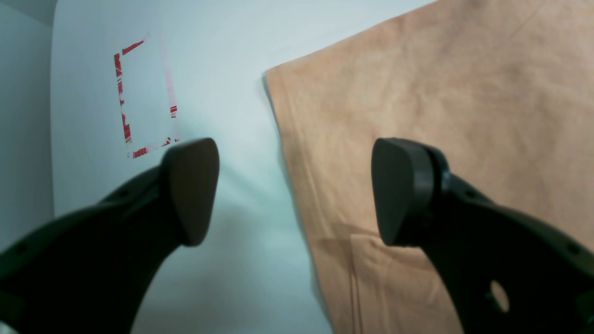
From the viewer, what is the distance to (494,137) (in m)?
0.188

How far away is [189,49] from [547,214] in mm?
377

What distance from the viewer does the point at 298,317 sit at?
0.218 m

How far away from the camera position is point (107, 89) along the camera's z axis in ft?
1.124

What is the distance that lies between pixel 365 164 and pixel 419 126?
53 millimetres

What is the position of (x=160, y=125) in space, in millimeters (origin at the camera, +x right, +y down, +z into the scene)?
(-170, -53, 302)

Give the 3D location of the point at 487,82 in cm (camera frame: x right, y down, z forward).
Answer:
(14.3, -6.7, 19.3)

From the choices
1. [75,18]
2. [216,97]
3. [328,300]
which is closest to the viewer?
[328,300]

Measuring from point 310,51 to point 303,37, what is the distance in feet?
0.061

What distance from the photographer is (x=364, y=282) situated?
20.0 centimetres

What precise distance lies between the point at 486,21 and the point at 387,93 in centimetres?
9.2

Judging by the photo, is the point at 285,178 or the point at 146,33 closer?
the point at 285,178

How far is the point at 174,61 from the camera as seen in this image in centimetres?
30.9

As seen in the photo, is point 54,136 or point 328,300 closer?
point 328,300

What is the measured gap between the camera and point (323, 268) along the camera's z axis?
0.213 metres

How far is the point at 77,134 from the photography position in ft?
1.153

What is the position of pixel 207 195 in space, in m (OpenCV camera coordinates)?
(-0.037, 0.010, 0.100)

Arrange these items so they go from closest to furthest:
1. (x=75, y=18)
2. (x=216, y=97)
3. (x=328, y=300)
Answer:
(x=328, y=300)
(x=216, y=97)
(x=75, y=18)

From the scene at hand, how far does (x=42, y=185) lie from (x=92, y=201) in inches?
5.98

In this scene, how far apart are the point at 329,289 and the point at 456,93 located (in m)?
0.189

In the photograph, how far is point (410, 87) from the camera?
0.212 metres

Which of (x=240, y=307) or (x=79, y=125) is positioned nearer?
(x=240, y=307)

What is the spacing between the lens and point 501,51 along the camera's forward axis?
0.192 metres
